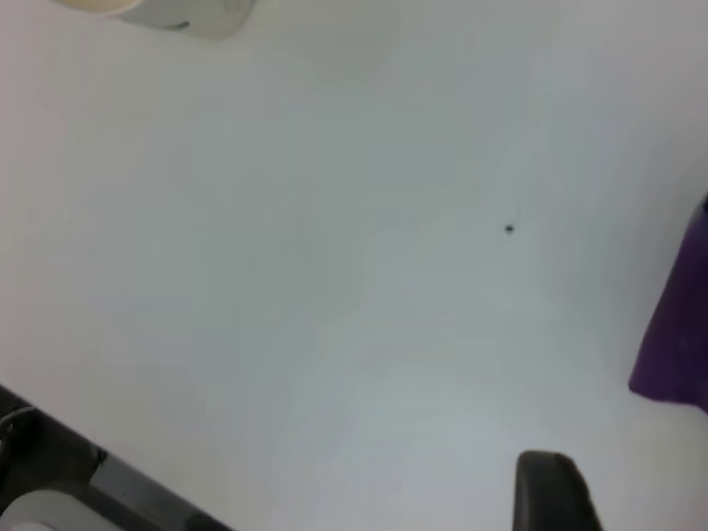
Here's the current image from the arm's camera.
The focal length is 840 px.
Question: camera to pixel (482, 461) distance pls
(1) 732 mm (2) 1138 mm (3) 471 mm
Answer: 3

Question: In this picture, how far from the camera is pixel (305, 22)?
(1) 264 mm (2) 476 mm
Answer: 2

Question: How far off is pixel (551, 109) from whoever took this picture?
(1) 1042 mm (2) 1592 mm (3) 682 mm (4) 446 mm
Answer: 4

